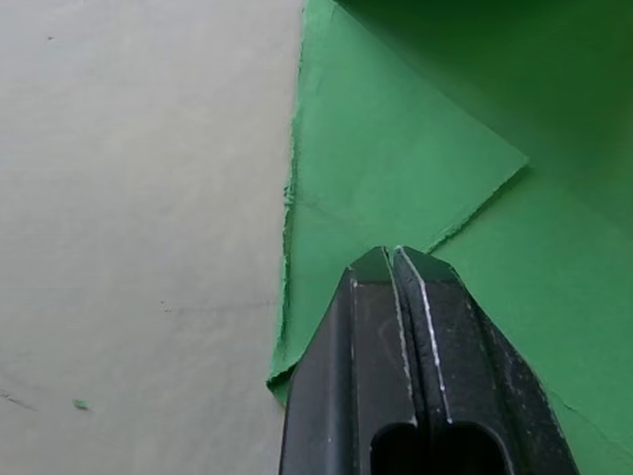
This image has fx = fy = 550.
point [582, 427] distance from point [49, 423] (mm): 91
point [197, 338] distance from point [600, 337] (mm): 75
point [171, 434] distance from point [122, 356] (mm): 17
